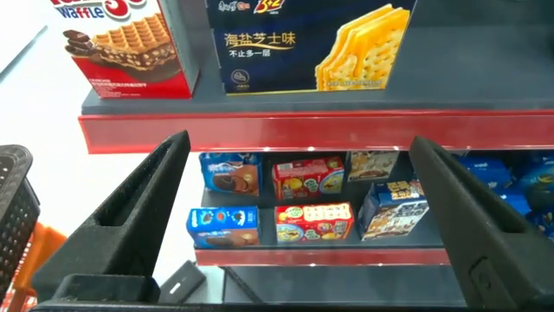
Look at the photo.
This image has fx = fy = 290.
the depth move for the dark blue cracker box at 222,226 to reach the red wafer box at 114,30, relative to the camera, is closer
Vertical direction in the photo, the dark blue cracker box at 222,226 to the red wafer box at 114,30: up.
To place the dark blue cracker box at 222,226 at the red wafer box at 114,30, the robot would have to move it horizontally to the left in the image.
